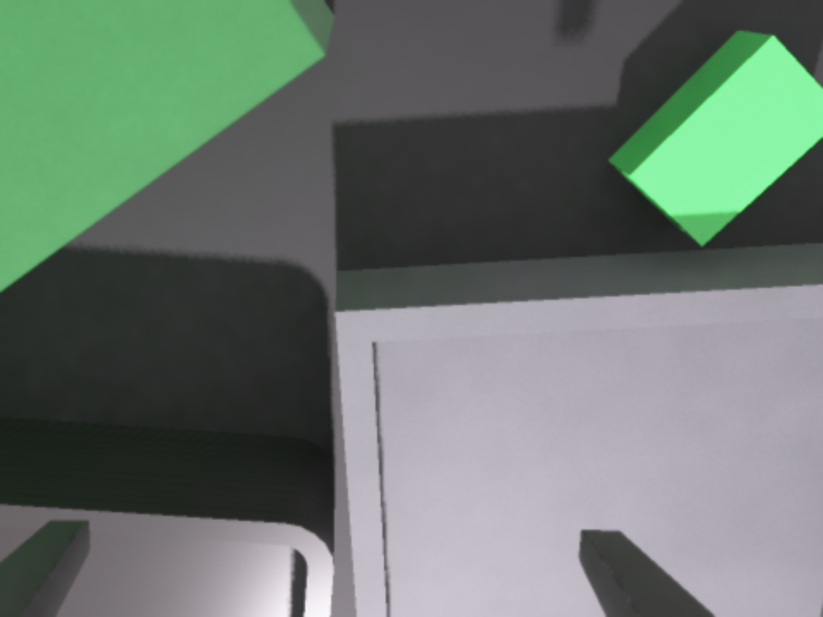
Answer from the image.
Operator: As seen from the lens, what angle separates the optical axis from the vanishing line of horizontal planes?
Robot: 68°
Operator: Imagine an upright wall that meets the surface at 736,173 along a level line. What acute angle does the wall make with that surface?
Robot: 90°
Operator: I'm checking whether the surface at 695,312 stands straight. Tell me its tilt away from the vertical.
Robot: 90°
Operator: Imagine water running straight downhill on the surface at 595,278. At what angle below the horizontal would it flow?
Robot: 90°
